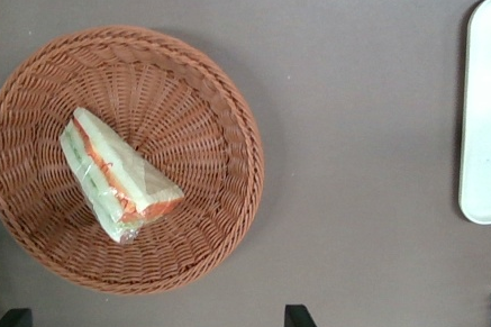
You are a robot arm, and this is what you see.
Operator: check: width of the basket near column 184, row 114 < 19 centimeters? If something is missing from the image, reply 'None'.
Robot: no
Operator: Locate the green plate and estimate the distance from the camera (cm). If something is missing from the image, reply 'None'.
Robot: None
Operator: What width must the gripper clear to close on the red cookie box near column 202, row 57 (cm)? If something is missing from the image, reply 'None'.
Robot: None
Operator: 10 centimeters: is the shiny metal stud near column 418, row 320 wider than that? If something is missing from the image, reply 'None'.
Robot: None
